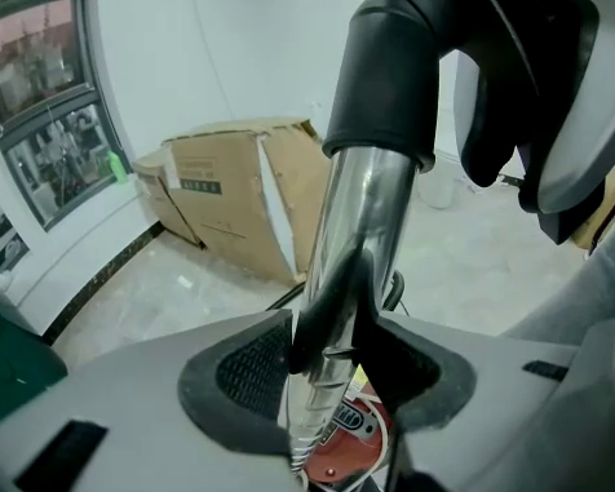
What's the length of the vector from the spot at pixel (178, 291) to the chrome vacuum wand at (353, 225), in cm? ~113.5 cm
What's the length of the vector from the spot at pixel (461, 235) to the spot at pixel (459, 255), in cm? ~17.5 cm
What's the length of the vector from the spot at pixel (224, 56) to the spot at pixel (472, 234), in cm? ~229.0 cm
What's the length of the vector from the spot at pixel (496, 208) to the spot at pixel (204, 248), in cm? ~205.2 cm
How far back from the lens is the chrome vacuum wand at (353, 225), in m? ~0.078 m
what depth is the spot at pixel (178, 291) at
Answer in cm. ~94.4 cm
